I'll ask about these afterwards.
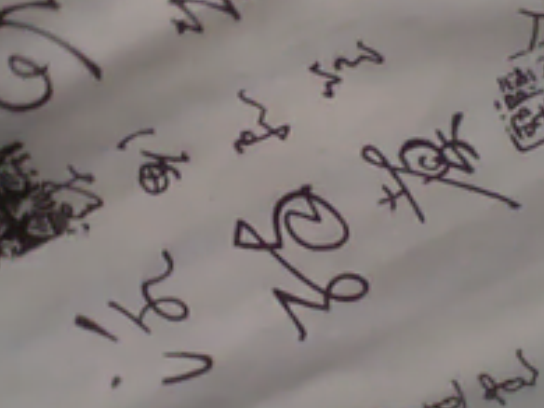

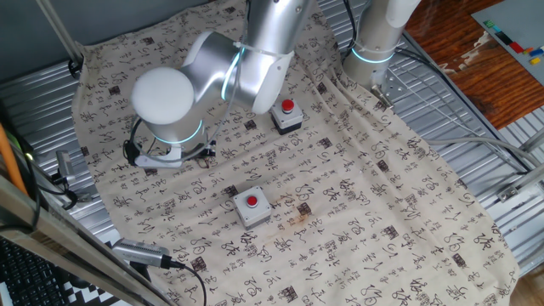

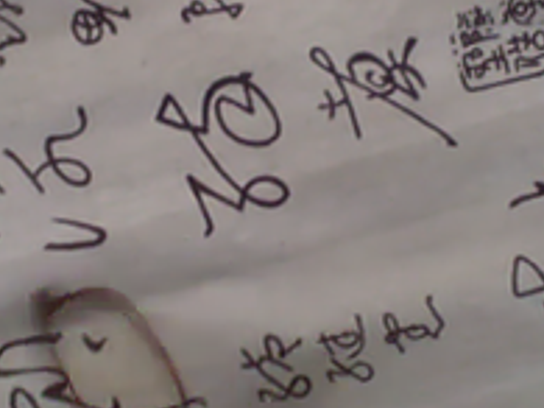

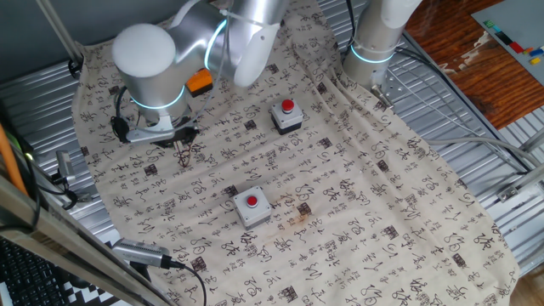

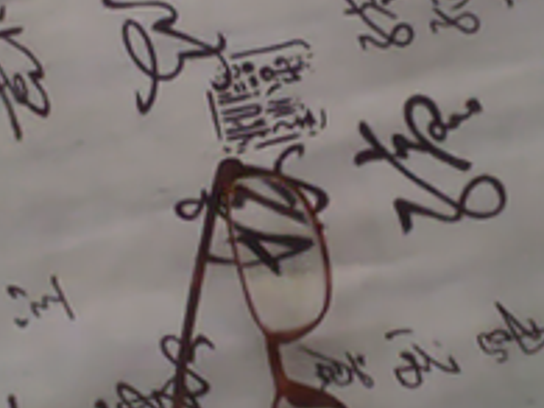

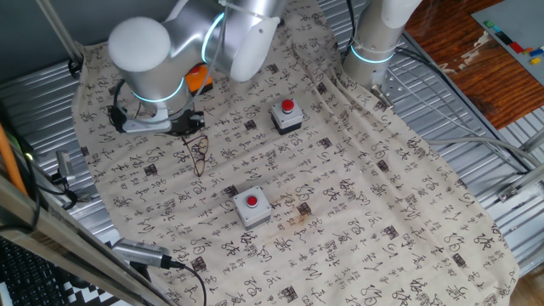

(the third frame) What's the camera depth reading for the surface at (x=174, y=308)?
About 13.5 inches.

